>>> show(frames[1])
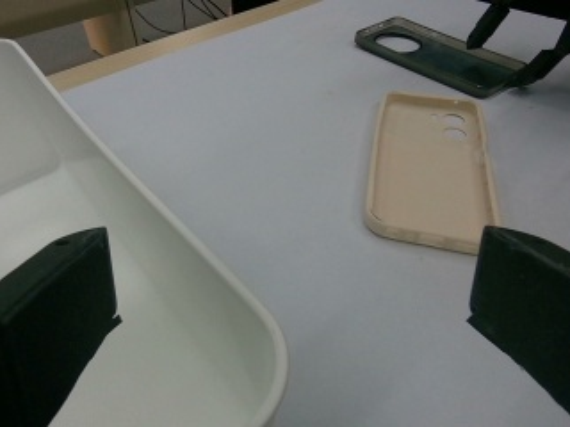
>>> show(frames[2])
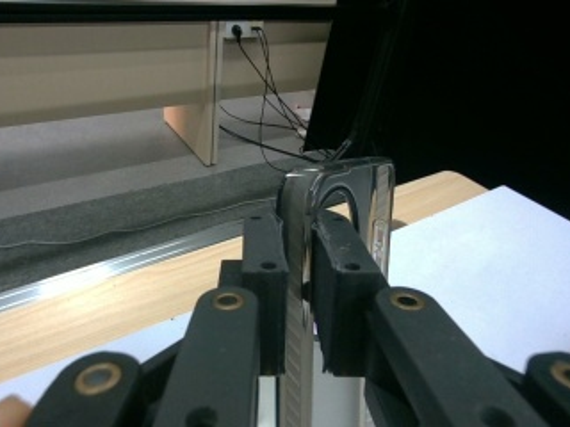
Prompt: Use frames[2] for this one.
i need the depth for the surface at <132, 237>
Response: ~141.6 cm

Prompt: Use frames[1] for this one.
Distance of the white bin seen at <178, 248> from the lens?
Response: ~12.9 cm

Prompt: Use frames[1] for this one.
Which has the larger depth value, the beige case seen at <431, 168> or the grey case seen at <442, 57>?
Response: the grey case

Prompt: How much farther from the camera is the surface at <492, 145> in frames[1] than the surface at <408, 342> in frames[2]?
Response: 25.8 cm

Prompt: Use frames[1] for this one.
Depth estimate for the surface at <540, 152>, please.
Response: ~31.1 cm

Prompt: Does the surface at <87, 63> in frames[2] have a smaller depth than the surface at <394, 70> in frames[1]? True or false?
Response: false

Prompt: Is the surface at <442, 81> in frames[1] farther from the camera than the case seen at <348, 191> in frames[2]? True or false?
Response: true

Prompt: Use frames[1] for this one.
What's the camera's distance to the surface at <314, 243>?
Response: ~24.1 cm

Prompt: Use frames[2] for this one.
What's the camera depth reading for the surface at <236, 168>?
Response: ~188.8 cm

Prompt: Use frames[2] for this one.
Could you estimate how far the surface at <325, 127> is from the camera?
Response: ~165.6 cm

